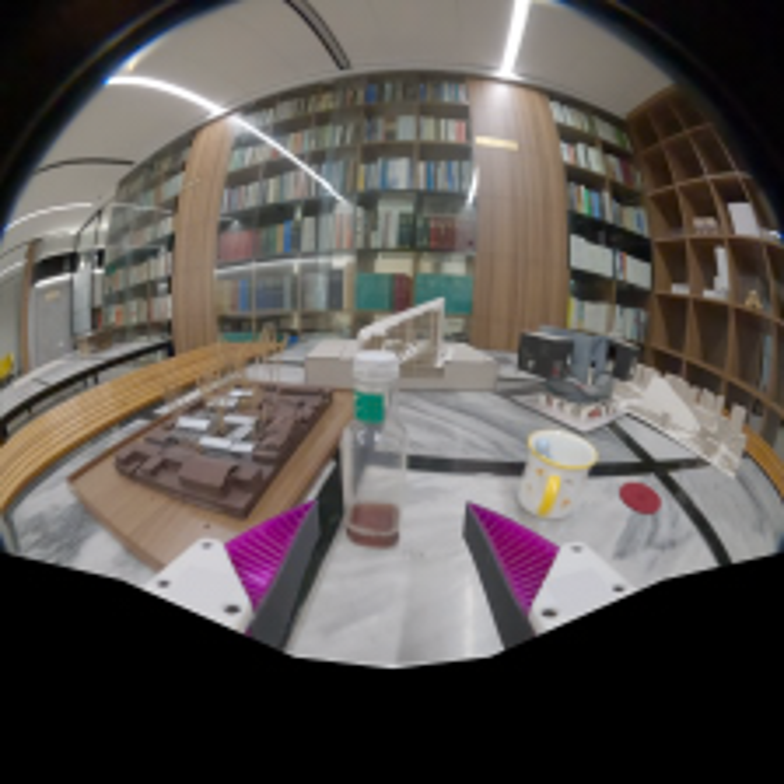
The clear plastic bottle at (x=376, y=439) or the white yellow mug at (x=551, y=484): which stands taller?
the clear plastic bottle
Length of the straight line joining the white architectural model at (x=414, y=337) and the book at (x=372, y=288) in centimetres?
around 145.8 cm
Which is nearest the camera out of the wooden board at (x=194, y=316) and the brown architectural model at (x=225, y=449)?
the brown architectural model
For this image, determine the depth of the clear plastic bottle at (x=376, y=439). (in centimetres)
around 27.1 cm
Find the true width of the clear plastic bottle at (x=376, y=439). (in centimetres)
around 5.4 cm
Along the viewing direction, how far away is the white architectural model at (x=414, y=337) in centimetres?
around 93.4 cm
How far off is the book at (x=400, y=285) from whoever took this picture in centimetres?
around 220.3 cm
